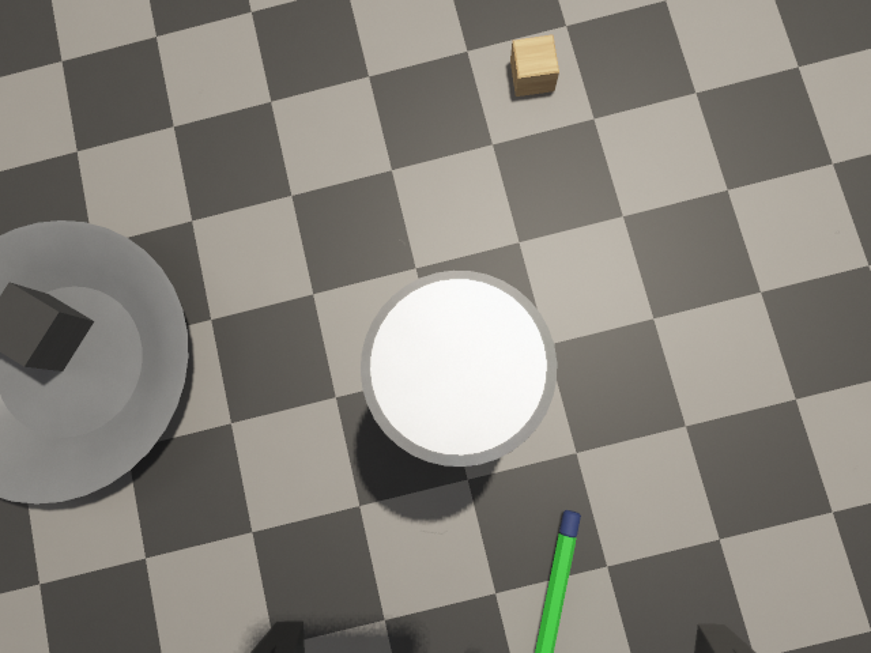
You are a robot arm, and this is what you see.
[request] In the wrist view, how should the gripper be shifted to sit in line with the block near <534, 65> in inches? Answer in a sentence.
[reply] Before approaching the block near <534, 65>, the arm must first move 1.6 in right and 4.3 in up.
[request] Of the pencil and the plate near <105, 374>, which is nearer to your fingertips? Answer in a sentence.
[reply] Checking the pencil against the plate, the one nearer my gripper is the pencil.
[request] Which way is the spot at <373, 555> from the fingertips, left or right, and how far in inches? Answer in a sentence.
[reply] The side offset from the fingertips to the spot at <373, 555> works out to 1.6 in left.
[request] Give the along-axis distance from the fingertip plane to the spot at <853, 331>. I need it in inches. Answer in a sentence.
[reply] Only counting the approach direction, the spot at <853, 331> is forward of the fingertip plane by 9.4 in.
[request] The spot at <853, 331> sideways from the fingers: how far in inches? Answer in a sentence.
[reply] For the fingers to line up with the spot at <853, 331>, the hand should shift 7.9 in right.
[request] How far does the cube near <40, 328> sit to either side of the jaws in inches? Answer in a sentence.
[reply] The off-center distance of the cube near <40, 328> from the gripper centerline is 7.9 in left.
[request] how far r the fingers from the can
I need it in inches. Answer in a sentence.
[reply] The separation between the fingertips and the can measures 5.0 in.
